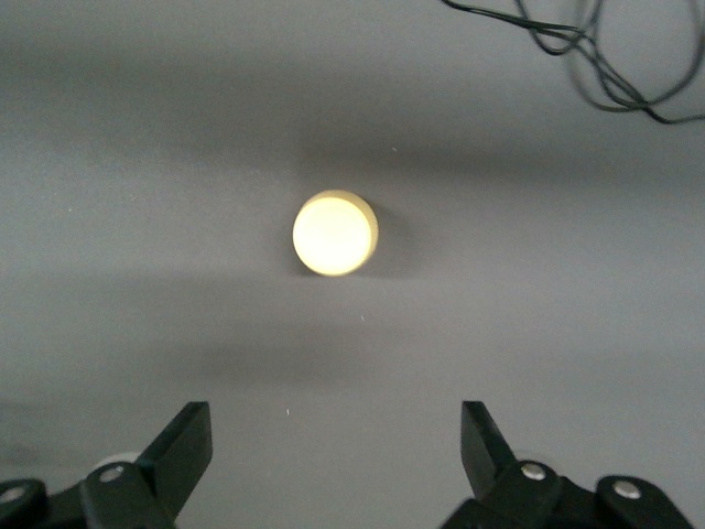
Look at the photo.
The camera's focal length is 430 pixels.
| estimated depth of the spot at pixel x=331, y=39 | 37 centimetres |
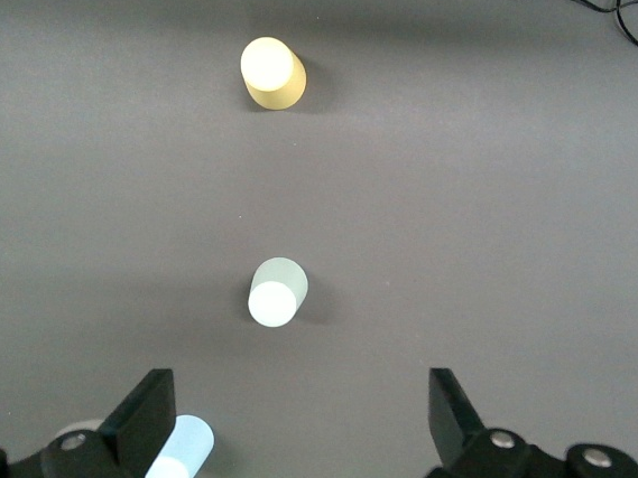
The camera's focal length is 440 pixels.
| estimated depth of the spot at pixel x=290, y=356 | 61 centimetres |
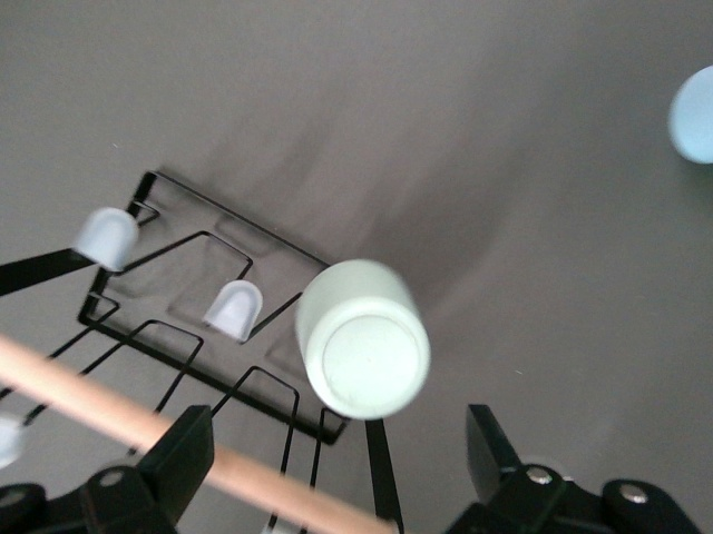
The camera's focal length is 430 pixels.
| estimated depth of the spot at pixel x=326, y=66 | 32 centimetres |
